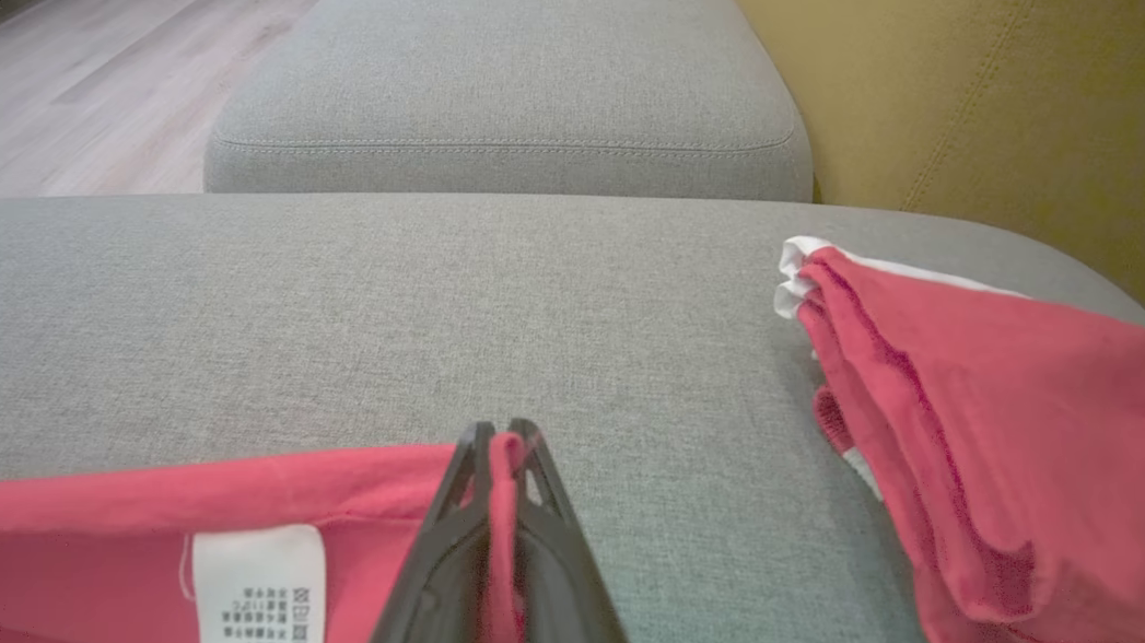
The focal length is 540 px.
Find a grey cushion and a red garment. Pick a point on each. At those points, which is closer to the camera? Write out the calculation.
Grey cushion: at (476, 73), depth: about 46.3 cm
Red garment: at (1005, 398), depth: about 14.6 cm
Comparison: 14.6 < 46.3
Closer: red garment
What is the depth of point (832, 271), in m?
0.18
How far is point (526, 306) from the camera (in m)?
0.24
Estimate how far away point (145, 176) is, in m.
1.10
